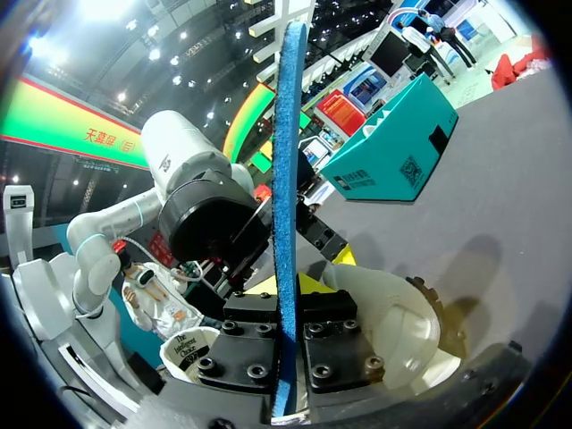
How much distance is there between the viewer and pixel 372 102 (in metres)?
6.30

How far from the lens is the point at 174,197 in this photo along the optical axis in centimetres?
12.5

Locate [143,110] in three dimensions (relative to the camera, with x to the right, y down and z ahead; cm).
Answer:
(-455.8, -302.4, 409.2)

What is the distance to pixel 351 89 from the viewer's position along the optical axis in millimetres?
6537

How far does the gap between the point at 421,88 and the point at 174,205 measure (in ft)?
1.55

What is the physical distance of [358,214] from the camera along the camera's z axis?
18.34 inches

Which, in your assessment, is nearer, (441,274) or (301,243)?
(441,274)

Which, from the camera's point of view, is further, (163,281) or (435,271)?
(163,281)

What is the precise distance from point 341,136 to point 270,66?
4.04 m

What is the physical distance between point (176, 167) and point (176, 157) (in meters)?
0.01

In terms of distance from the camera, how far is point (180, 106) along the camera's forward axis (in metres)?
5.06

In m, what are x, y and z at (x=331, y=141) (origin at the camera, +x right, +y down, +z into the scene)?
(1.790, -2.693, 7.437)

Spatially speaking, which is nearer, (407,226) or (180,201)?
(180,201)

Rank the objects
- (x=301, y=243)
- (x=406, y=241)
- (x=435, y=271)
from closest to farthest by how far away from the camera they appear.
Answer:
(x=435, y=271) → (x=406, y=241) → (x=301, y=243)

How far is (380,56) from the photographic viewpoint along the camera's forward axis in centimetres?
459.8

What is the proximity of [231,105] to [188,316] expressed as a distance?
732.6 centimetres

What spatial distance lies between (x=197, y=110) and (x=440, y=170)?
7.26m

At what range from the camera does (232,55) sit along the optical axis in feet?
15.45

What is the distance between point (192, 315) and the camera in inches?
44.77

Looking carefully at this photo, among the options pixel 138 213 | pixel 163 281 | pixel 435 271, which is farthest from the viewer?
pixel 163 281

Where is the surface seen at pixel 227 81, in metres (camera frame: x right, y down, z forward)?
(-2.170, -4.457, 5.476)

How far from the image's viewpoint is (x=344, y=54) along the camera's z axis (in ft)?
20.49

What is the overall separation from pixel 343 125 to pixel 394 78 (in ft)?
9.39
